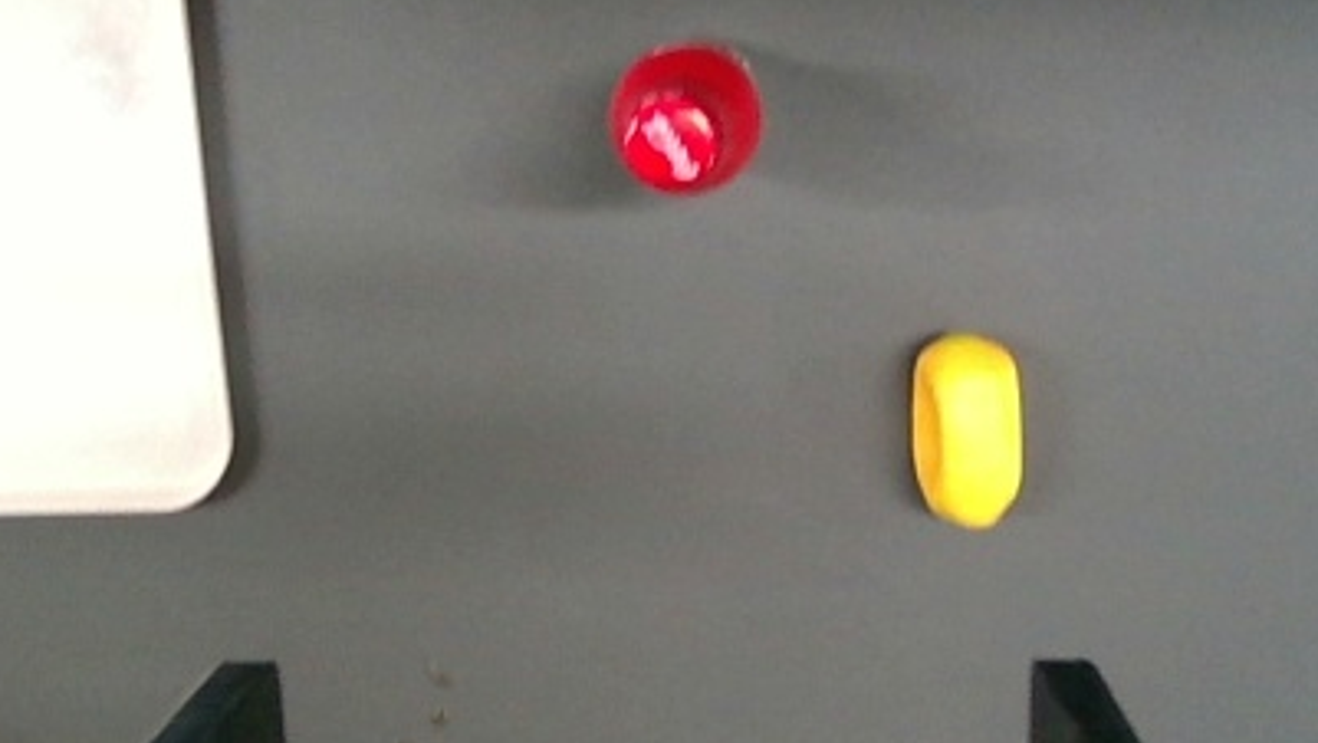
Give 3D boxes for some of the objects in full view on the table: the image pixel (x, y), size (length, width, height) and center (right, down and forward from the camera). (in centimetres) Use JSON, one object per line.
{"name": "red plastic cup", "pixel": [685, 119], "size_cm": [4.4, 3.8, 18.4], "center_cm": [1.3, -9.3, 43.5]}
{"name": "yellow oval block", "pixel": [964, 396], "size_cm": [8.0, 3.9, 4.2], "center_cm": [12.7, 2.2, 53.4]}

